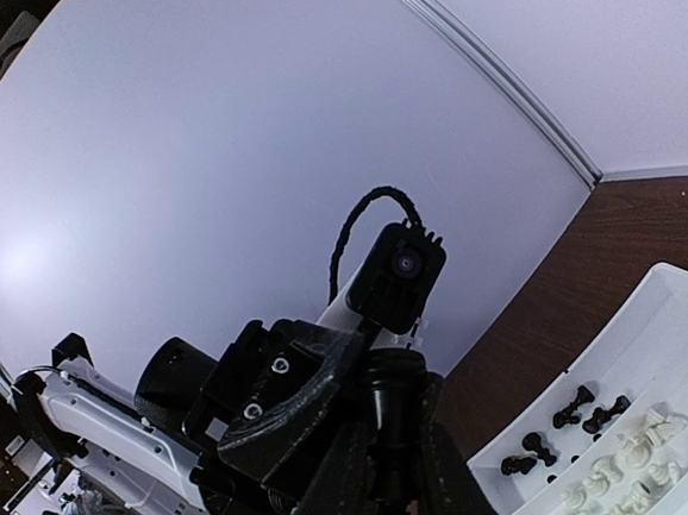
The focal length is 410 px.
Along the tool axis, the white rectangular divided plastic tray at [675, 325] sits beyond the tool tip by 172mm.
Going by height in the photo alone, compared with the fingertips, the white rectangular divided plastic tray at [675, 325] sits higher.
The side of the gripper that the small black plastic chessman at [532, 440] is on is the right.
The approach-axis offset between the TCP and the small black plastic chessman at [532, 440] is 156mm.
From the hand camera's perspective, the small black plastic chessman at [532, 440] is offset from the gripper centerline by 228mm down.
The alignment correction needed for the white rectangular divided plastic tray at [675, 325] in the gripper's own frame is 259mm right and 113mm down.
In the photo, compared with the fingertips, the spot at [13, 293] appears higher.
